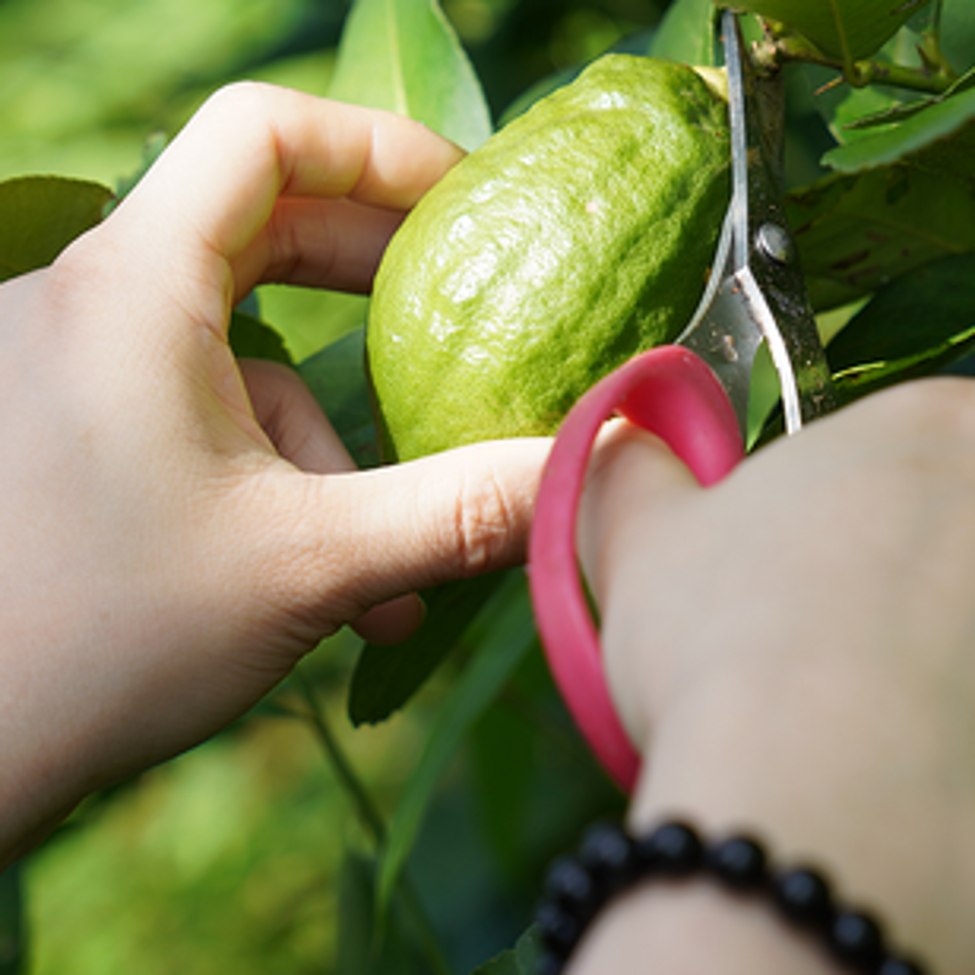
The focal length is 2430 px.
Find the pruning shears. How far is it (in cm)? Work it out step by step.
Location: (688, 397)
Edge pixels: (568, 707), (777, 80)
Span in the image = sqrt((777 - 568)**2 + (707 - 80)**2) = 661 px
Physical span ~ 11.0 cm
Depth = focal length * physical span / span in the image = 2430 * 11.0 / 661 = 40.4 cm
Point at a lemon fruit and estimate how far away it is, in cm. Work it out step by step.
Location: (549, 257)
Edge pixels: (381, 441), (717, 77)
Span in the image = sqrt((717 - 381)**2 + (441 - 77)**2) = 495 px
Physical span ~ 8.6 cm
Depth = focal length * physical span / span in the image = 2430 * 8.6 / 495 = 42.2 cm
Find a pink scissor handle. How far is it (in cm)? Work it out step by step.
Location: (552, 539)
Edge pixels: (568, 707), (666, 346)
Span in the image = sqrt((666 - 568)**2 + (707 - 346)**2) = 374 px
Physical span ~ 5.7 cm
Depth = focal length * physical span / span in the image = 2430 * 5.7 / 374 = 37.0 cm
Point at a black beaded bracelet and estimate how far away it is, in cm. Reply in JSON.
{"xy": [834, 935], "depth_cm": 30.3}
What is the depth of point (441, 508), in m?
0.42
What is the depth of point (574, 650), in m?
0.36
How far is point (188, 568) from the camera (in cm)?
41.8
